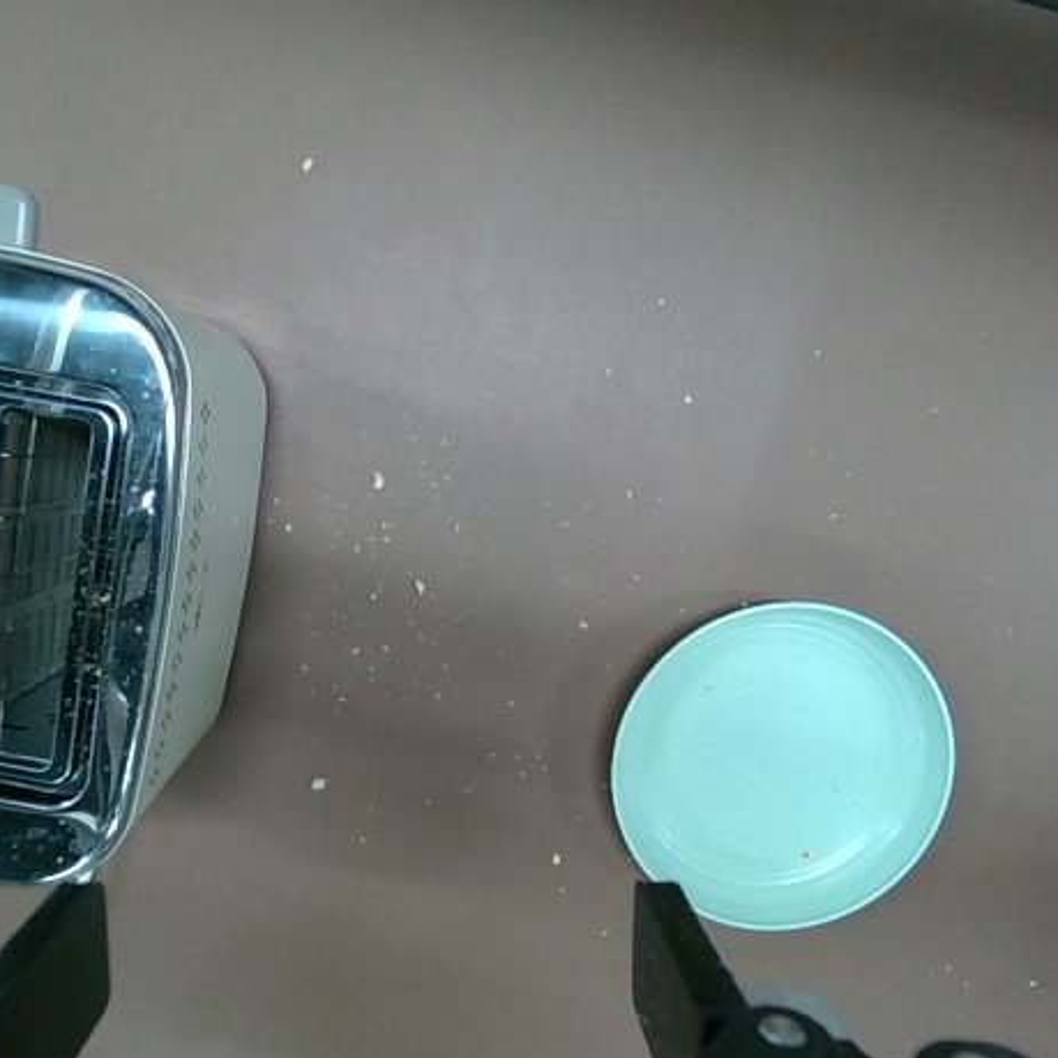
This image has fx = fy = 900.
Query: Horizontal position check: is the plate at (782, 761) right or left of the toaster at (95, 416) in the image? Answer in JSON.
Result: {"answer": "right"}
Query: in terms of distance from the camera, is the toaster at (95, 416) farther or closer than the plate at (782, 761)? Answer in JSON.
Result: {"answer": "closer"}
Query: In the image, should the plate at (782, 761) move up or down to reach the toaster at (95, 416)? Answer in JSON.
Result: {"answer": "up"}
